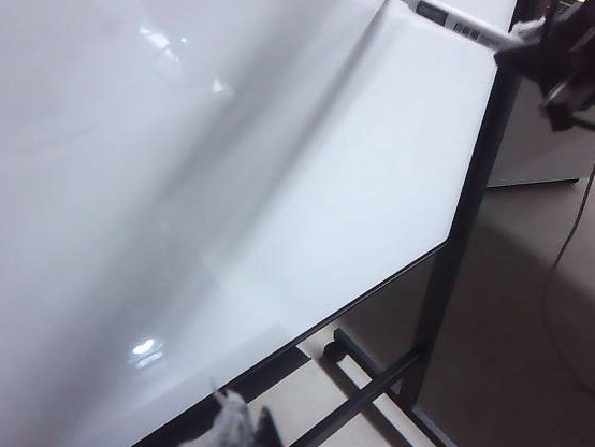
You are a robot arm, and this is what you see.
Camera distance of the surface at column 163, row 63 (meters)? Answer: 0.324 meters, roughly.
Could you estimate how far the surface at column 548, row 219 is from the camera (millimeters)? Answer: 1825 millimeters.
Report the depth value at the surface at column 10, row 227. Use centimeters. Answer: The depth is 32.2 centimeters.
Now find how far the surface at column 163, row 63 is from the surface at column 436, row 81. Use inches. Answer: About 12.2 inches apart.
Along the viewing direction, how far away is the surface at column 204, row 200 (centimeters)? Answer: 41.0 centimeters or so.
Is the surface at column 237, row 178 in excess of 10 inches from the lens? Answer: Yes
